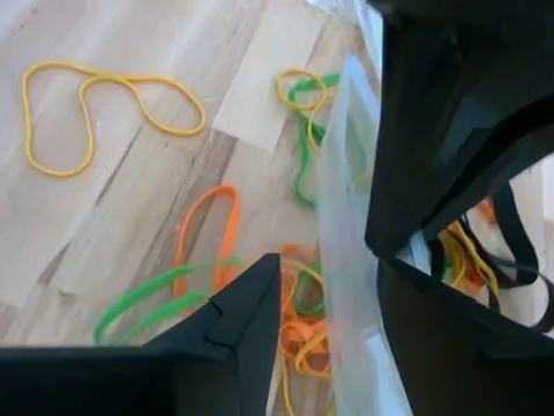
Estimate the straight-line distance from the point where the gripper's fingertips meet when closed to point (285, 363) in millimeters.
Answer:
111

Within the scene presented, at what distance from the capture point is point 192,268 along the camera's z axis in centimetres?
20.8

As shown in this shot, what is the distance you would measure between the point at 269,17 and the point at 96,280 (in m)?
0.223

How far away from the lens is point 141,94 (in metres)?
0.238

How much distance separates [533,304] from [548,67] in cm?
24.0

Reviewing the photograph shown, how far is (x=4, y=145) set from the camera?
207 mm

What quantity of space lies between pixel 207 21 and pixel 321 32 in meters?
0.089

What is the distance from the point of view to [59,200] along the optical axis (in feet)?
0.669

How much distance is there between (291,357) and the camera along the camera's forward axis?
0.199 metres

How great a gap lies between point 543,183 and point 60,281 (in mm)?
356

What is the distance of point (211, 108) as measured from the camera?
247 mm

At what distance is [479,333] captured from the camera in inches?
2.39

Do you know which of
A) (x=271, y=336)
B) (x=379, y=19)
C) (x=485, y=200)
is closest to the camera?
(x=271, y=336)

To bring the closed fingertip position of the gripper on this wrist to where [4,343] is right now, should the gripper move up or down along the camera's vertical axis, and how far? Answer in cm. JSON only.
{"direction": "down", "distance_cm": 4.2}

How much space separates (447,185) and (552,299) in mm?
206

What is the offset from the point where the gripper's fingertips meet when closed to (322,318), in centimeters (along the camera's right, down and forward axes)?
(0.9, 4.2, 10.0)

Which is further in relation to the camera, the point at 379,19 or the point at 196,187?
the point at 379,19

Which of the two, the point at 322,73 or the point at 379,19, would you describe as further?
the point at 379,19

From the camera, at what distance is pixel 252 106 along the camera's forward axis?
10.06 inches

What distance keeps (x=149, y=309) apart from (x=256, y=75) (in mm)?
169

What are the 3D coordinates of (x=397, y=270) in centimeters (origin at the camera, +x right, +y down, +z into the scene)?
(3.0, 1.6, 9.1)

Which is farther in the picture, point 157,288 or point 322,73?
point 322,73

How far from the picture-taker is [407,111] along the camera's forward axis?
0.348 feet

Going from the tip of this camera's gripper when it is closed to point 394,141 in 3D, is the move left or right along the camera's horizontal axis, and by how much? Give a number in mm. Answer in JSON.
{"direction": "right", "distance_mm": 19}

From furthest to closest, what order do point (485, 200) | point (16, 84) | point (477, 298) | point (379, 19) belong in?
1. point (379, 19)
2. point (485, 200)
3. point (477, 298)
4. point (16, 84)

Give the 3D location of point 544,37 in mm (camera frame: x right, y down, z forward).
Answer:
(53, -34, 70)

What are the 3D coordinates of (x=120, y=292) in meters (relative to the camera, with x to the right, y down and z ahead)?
(-0.080, 0.043, 0.195)
